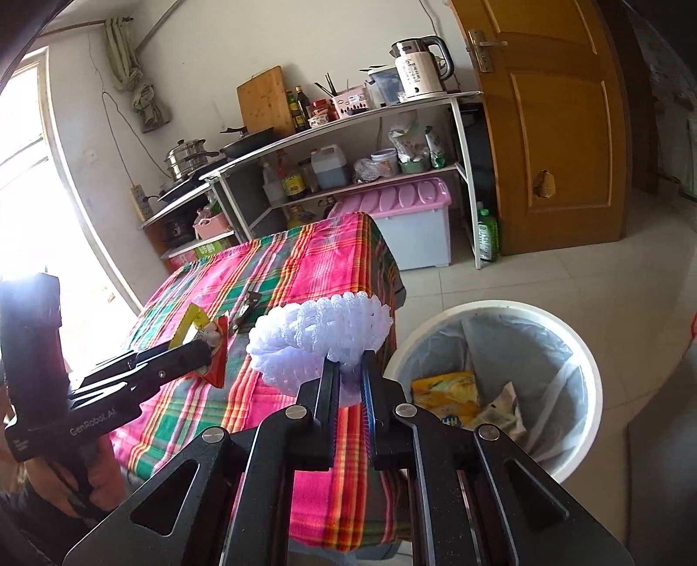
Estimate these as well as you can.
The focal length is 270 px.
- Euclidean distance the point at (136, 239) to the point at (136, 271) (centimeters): 20
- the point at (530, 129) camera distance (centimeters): 70
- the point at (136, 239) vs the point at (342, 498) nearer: point at (342, 498)
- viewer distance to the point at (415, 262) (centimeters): 117
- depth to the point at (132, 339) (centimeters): 46
